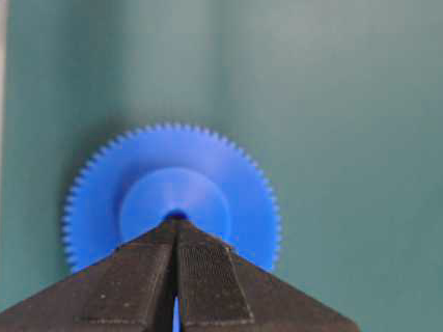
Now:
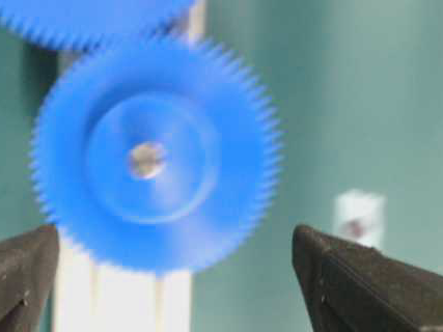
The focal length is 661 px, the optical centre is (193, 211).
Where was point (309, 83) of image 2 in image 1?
[125, 83]
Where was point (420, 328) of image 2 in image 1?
on the gripper
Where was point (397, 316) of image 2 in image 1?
on the gripper
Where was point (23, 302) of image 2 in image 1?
on the gripper
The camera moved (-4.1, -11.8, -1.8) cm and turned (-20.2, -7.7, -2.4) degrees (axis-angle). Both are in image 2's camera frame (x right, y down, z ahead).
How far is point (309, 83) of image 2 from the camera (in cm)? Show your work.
Match in image 1: (125, 83)
Lens distortion: small
Corrected for the turn = (125, 83) rotated by (20.2, 7.7, 2.4) degrees = (223, -189)
Shift in y = -189 − 83 = -272 px
Pixels from centre = -189 − 211 = -400 px
Depth = (focal length × move down − pixels from centre × move ahead) ÷ shift = (661 × (-11.8) − (-400) × (-1.8)) ÷ (-272) = (-7799.8 − 720) ÷ (-272) = -8519.8 ÷ (-272) = 31.3 cm
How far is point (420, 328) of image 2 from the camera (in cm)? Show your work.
Match in image 1: it moves with the camera, so can't triangulate
Estimated depth ≈ 9.3 cm
